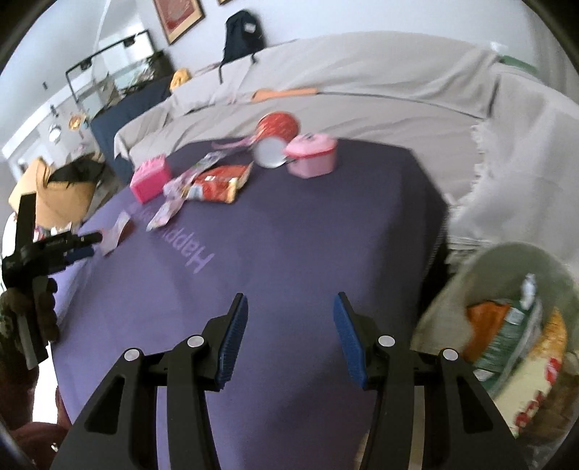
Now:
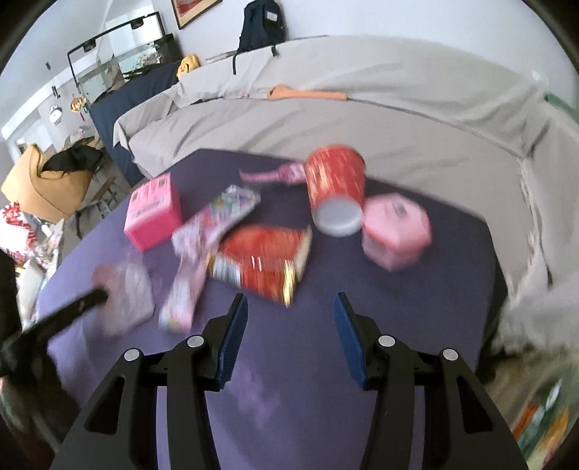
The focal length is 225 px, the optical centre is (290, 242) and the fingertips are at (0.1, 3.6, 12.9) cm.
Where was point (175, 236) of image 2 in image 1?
[165, 186]
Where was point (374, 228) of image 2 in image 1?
[290, 149]
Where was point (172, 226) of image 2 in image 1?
[164, 182]
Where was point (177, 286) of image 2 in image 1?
[161, 207]
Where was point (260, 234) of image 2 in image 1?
[220, 169]
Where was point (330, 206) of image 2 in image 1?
[264, 146]
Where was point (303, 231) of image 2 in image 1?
[248, 165]
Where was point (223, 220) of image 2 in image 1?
[198, 171]
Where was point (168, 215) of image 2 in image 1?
[161, 173]
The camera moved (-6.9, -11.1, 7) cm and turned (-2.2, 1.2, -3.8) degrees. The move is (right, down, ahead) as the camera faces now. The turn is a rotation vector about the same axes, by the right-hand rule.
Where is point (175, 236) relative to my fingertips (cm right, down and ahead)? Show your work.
Match in image 1: (165, 186)
Lens distortion: too large to triangulate
Estimated depth ≈ 24.2 cm
Right of the camera ≈ -13.6 cm
Down from the camera ≈ -0.7 cm
From the fingertips = (right, down, depth) - fingertips = (-13.6, -0.7, 24.2) - (0.1, 3.6, 12.9) = (-13.7, -4.3, 11.3) cm
Is that point where the fingertips would close? no
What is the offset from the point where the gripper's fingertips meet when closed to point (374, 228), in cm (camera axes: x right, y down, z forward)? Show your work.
Match in image 1: (290, 149)
Lens distortion: too large to triangulate
Estimated depth ≈ 18.2 cm
Right of the camera ≈ 7.2 cm
Down from the camera ≈ -1.2 cm
From the fingertips = (right, down, depth) - fingertips = (7.2, -1.2, 18.2) - (0.1, 3.6, 12.9) = (7.1, -4.8, 5.3) cm
Is that point where the fingertips would close? no
